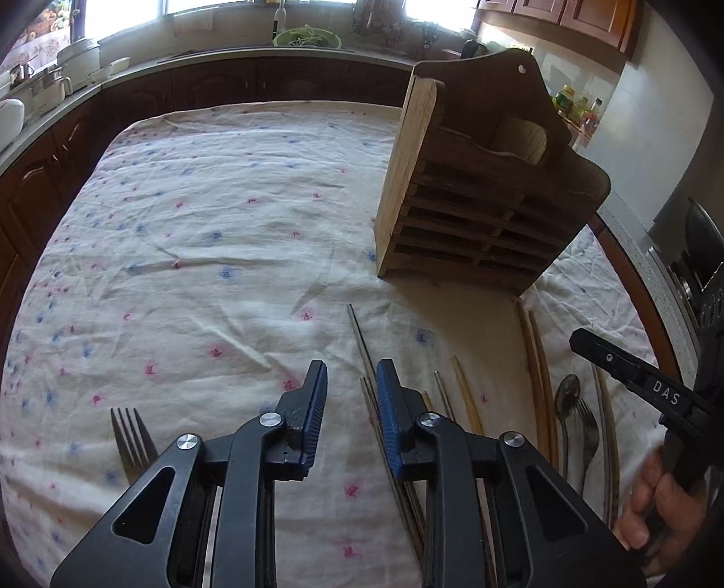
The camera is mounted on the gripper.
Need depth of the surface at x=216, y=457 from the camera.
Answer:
Approx. 66 millimeters.
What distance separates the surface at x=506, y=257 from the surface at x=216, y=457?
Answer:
Approx. 210 millimeters.
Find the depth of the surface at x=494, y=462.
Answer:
Approx. 64 millimeters.
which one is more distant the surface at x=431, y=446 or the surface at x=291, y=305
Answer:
The surface at x=291, y=305.
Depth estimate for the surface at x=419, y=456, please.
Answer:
Approx. 69 millimeters.
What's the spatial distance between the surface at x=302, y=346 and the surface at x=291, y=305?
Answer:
Approx. 29 millimeters.
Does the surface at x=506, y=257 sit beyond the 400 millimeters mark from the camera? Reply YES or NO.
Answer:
NO.
